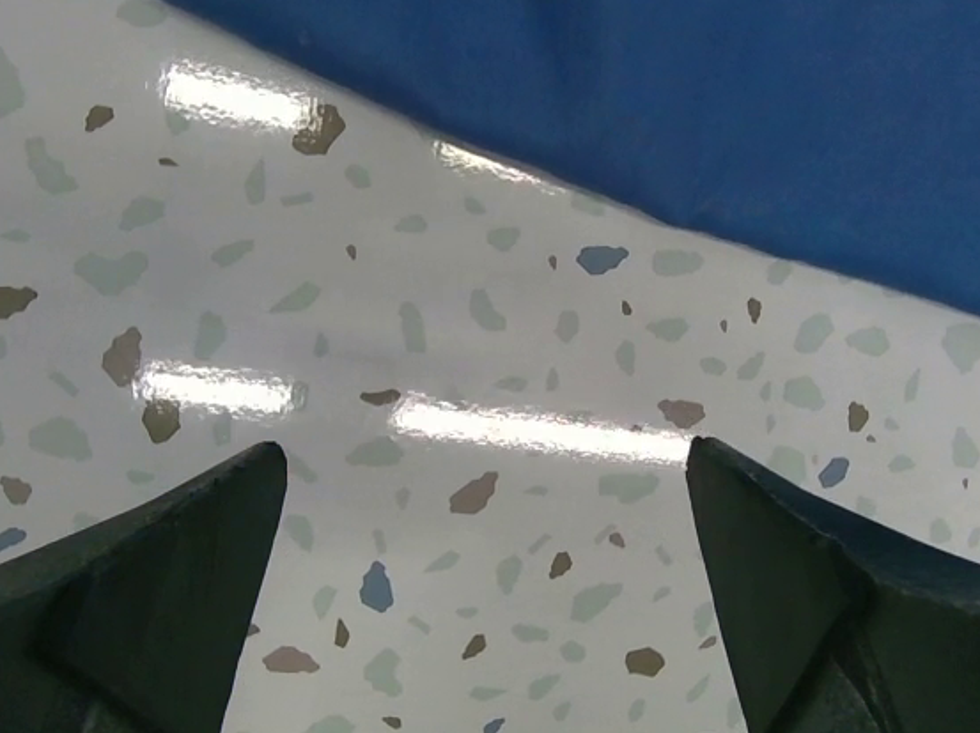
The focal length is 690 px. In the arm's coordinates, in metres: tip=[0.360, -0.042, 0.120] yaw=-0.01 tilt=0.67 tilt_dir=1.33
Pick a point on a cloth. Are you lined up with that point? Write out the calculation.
Cloth: at (826, 85)
Where the gripper would land, going straight down: (443, 345)
Offset right in the picture: about 0.137 m
Offset up in the picture: about 0.094 m
Picture right, in the arm's axes = (cos(yaw), sin(yaw)) = (cos(-0.01), sin(-0.01)) = (1.000, -0.010)
Picture up, in the arm's axes = (-sin(yaw), cos(yaw)) = (0.010, 1.000)
Move = offset right * picture right + offset up * picture up = 0.137 * (1.000, -0.010) + 0.094 * (0.010, 1.000) = (0.138, 0.093) m
New position = tip + move = (0.360, -0.042) + (0.138, 0.093) = (0.498, 0.051) m
Length of the move = sqrt(0.138^2 + 0.093^2) = 0.166 m
Lined up (within 0.02 m)? 0.166 >= 0.02, so no
